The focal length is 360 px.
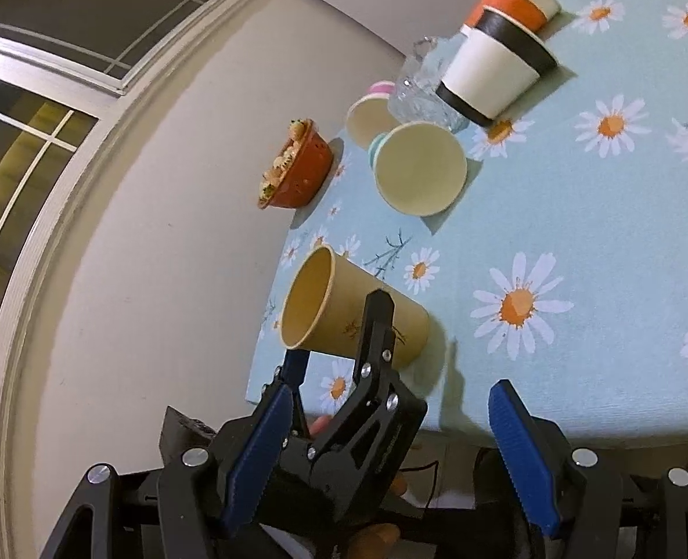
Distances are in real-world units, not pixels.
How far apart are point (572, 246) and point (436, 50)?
0.241 m

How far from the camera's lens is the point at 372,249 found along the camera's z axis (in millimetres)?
359

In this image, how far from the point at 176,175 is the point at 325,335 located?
81.8cm

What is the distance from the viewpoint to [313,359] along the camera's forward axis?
0.381 m

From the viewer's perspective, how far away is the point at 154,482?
72 mm

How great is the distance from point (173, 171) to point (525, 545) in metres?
1.093

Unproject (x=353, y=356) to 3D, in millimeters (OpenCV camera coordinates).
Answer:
(6, 50, 229)

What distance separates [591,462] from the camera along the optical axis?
6.1cm

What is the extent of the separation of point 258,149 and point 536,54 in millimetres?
904

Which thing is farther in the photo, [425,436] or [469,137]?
[469,137]

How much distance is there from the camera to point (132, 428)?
0.635 metres

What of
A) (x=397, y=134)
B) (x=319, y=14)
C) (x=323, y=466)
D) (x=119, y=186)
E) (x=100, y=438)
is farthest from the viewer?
(x=319, y=14)

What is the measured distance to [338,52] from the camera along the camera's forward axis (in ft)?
4.196

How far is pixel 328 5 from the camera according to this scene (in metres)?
1.336

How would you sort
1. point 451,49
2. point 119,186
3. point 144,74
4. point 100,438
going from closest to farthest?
point 451,49
point 100,438
point 119,186
point 144,74

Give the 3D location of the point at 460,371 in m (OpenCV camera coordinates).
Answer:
(0.070, 0.056, 0.204)

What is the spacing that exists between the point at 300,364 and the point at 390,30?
65.43 inches

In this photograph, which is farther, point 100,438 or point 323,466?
point 100,438

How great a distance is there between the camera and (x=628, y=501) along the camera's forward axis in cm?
5.0

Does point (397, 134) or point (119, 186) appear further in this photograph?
point (119, 186)

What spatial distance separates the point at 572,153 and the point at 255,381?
0.504 m

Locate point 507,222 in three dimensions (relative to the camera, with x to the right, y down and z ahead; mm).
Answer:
(107, -39, 216)

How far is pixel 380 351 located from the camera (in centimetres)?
17.9
